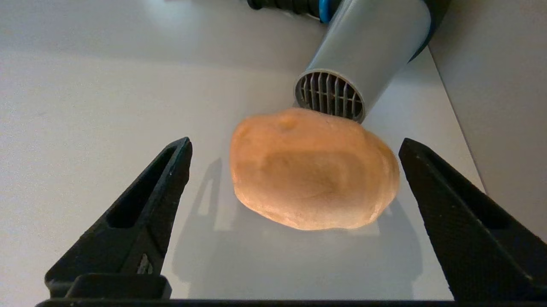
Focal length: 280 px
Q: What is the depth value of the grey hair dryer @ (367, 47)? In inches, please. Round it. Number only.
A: 7
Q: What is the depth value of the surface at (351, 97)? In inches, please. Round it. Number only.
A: 7
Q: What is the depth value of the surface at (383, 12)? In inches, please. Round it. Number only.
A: 7
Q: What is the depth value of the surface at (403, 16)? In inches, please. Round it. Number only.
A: 7
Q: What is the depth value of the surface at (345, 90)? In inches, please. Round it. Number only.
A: 7
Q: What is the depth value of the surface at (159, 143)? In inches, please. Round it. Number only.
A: 8
